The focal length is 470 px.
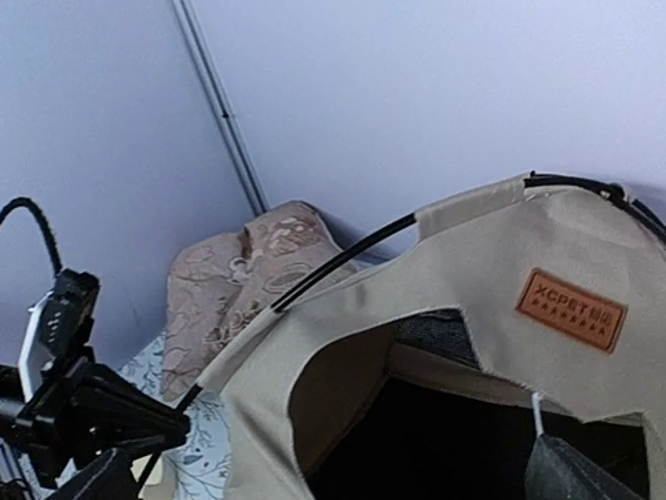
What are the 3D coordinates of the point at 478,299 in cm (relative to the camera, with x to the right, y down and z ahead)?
(8.3, 2.9, 26.0)

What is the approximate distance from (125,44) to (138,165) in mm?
227

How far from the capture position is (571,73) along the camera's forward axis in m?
0.435

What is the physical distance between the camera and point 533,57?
1.491ft

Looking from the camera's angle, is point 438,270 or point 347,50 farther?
point 347,50

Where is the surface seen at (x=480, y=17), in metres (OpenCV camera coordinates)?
(0.167, -0.260, 0.465)

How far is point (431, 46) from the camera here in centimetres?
53.1

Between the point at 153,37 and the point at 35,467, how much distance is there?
75.8cm

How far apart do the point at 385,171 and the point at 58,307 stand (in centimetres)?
55.3

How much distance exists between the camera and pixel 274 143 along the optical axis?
2.847ft

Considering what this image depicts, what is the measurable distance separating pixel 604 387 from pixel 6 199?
0.818 metres

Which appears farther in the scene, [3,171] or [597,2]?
[3,171]

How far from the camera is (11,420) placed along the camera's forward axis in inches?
10.11

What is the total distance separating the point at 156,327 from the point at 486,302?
31.86 inches

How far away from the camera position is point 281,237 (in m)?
0.768

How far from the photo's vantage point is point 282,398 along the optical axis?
26.3cm

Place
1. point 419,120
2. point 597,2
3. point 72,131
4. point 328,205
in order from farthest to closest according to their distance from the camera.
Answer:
1. point 328,205
2. point 72,131
3. point 419,120
4. point 597,2

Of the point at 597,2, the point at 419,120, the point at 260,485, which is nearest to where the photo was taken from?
the point at 260,485

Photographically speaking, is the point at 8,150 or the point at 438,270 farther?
the point at 8,150

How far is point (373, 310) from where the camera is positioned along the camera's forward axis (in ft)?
0.906

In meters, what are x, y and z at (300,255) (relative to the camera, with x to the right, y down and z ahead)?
(-0.049, 0.008, 0.716)

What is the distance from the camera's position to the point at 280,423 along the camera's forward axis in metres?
0.261

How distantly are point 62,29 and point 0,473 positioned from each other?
0.788 metres
